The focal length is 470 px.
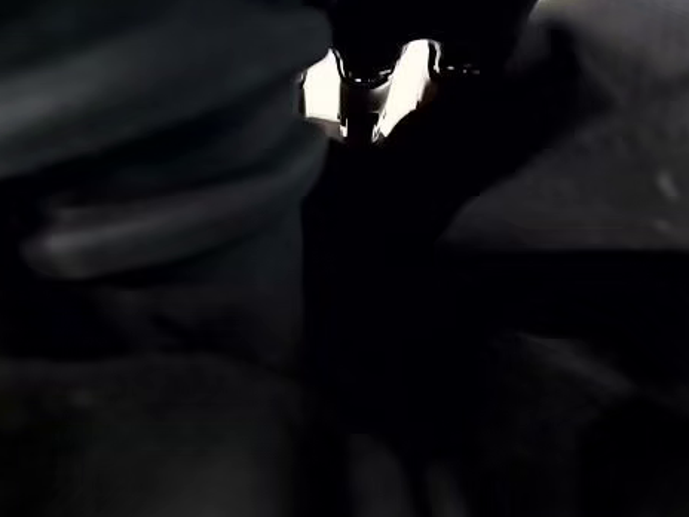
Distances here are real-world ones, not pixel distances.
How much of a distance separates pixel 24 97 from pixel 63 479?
1.60 inches

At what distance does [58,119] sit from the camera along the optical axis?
0.050 m

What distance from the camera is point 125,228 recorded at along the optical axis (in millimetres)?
63

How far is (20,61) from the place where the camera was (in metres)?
0.044

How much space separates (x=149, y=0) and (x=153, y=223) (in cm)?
2.9

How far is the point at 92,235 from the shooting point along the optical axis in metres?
0.060

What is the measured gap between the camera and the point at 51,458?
1.83 inches

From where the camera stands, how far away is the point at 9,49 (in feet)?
0.139

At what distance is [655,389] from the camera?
0.055m

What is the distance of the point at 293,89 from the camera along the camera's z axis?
2.82 inches

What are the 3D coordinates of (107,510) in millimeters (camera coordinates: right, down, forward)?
(-25, 27, 47)

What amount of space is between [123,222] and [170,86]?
0.068 feet

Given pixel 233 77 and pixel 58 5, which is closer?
pixel 58 5

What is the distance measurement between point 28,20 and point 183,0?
14 mm

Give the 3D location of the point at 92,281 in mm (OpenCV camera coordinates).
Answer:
(-35, 3, 63)

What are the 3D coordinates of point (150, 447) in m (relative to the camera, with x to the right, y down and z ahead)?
(-0.021, 0.021, 0.049)

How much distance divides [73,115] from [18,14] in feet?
0.040

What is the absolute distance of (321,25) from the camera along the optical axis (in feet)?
0.215
